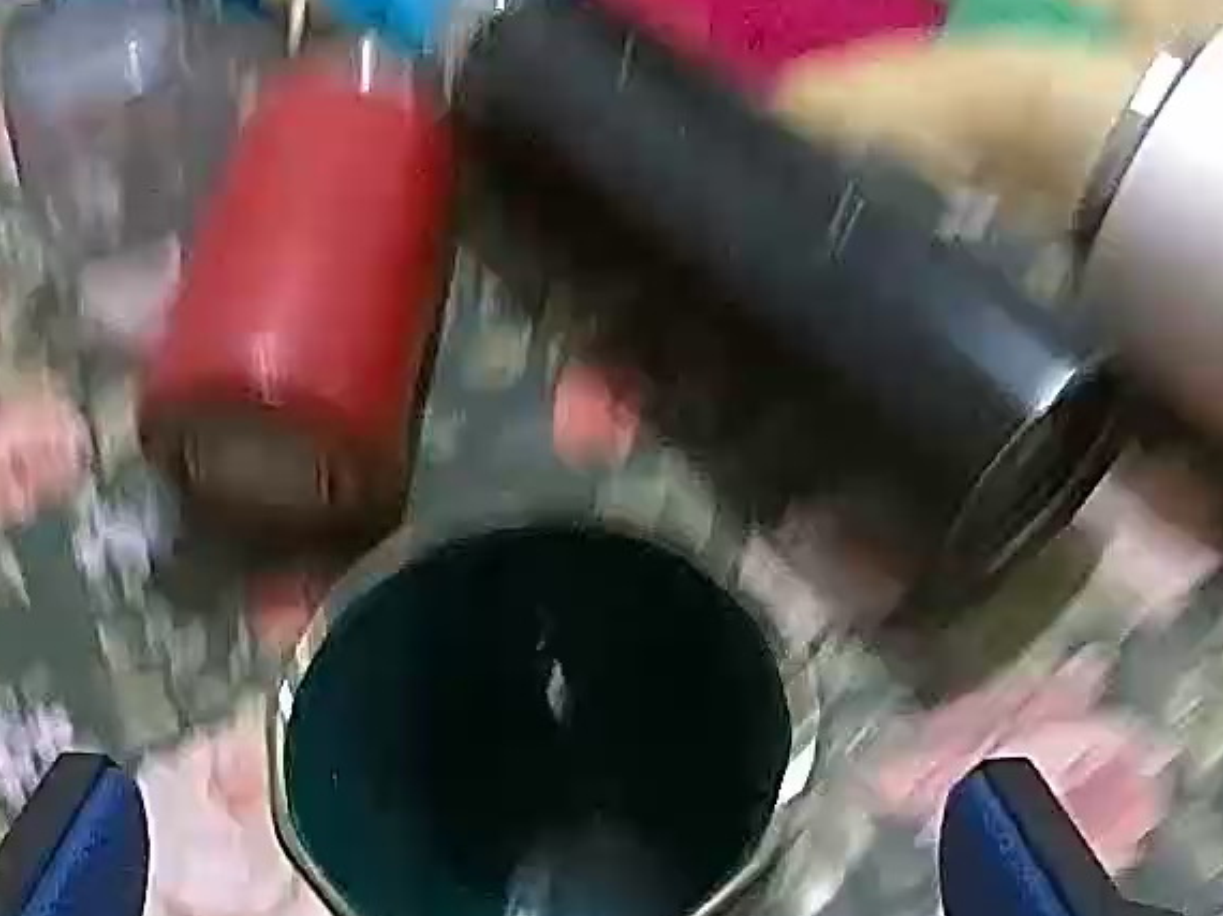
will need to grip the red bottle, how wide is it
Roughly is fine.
6 centimeters
